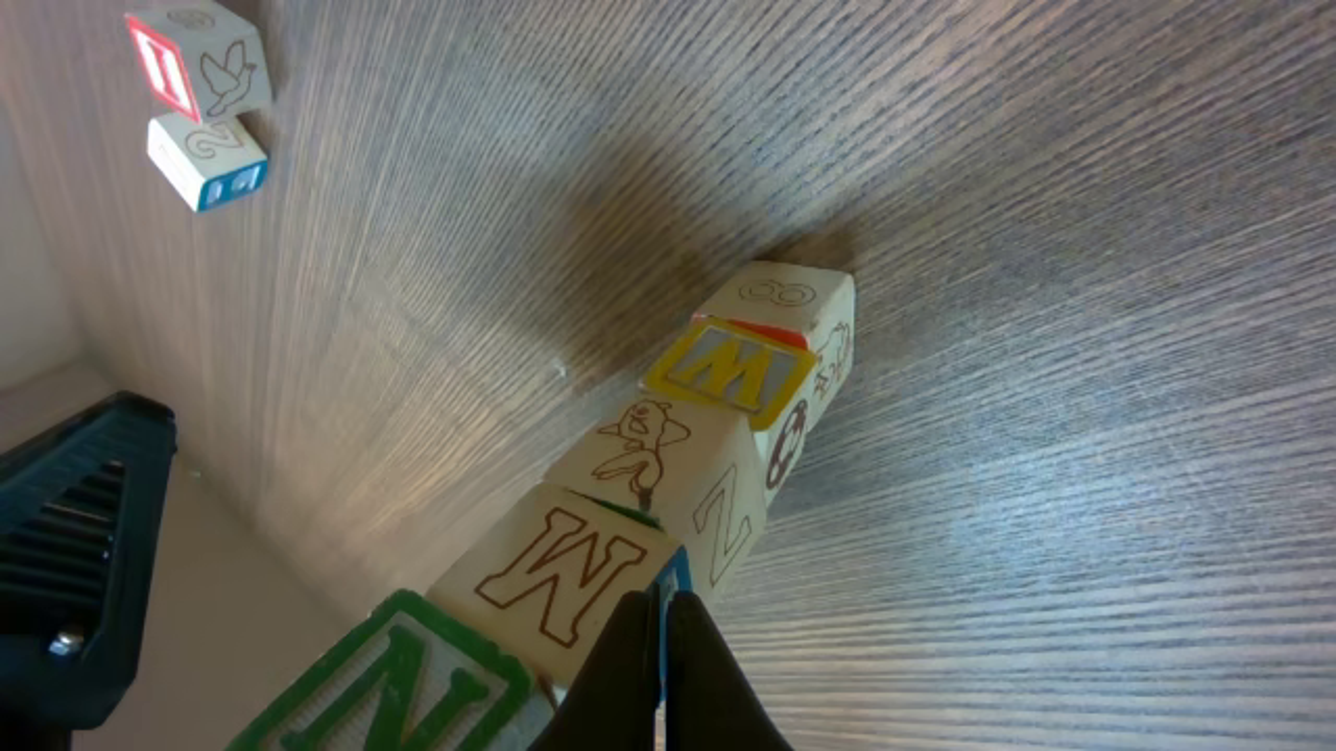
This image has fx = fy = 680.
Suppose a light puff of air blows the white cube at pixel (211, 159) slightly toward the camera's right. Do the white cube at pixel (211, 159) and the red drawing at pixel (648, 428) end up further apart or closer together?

closer together

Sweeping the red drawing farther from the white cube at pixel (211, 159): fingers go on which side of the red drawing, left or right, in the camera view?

left

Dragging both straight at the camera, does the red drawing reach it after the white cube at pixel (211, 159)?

no

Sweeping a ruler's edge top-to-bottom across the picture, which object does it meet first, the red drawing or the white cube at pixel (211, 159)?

the white cube

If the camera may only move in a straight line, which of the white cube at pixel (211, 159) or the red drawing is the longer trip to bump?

the white cube

